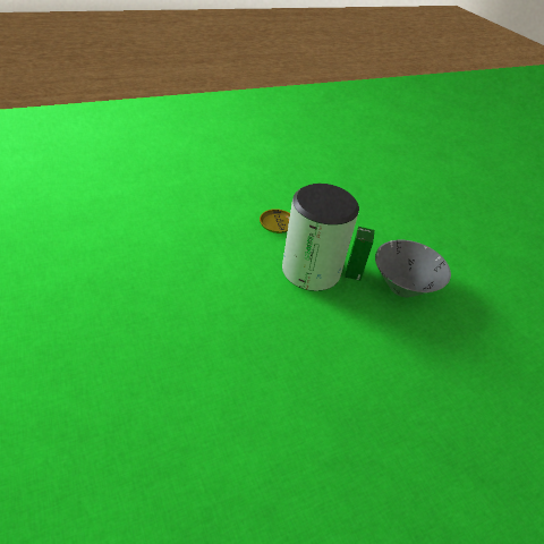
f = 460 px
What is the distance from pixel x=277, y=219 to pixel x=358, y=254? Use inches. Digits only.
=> 6
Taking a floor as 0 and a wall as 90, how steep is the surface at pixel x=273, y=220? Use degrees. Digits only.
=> 1
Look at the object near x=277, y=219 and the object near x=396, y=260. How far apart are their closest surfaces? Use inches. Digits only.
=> 5
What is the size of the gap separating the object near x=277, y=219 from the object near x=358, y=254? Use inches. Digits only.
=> 4
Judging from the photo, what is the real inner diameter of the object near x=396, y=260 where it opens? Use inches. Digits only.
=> 3
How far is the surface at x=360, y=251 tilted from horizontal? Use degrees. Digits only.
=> 90
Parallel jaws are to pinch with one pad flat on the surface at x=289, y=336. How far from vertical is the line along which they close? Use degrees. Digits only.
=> 0
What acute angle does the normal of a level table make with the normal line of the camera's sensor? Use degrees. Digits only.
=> 46
